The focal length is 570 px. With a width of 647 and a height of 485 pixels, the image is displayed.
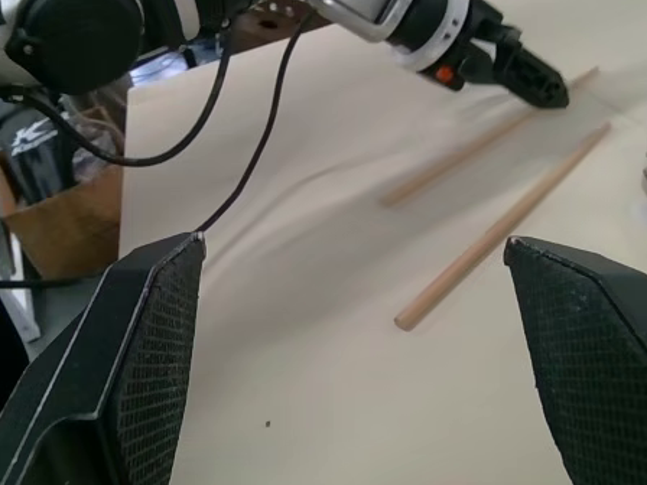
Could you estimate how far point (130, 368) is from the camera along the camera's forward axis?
0.204 feet

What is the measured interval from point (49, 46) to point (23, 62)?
0.62 inches

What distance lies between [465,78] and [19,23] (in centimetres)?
30.8

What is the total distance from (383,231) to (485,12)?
0.570ft

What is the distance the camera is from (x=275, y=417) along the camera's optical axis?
0.287 metres

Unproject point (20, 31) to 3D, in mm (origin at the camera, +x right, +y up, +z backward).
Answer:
(-141, 99, -250)

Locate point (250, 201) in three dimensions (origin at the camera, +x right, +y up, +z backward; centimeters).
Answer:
(-5.6, 3.2, -43.7)

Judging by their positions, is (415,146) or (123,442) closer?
(123,442)

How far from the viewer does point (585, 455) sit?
8.0cm

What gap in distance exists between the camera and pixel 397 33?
0.390m

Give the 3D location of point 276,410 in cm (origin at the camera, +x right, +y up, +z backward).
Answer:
(-2.4, -8.5, -29.1)

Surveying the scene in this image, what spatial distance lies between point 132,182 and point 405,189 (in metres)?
0.244

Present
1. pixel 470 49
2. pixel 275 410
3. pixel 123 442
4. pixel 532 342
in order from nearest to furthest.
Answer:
pixel 123 442 < pixel 532 342 < pixel 275 410 < pixel 470 49

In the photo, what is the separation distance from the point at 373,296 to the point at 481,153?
159 millimetres

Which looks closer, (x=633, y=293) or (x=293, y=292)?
(x=633, y=293)

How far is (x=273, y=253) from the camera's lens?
38.5cm

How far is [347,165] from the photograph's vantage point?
0.451 metres

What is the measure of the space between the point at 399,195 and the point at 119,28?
0.220 m

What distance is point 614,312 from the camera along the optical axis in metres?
0.073

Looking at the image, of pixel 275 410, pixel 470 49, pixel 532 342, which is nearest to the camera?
pixel 532 342

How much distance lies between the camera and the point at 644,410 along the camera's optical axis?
0.221ft

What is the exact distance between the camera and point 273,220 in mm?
414

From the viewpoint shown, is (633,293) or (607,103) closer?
(633,293)
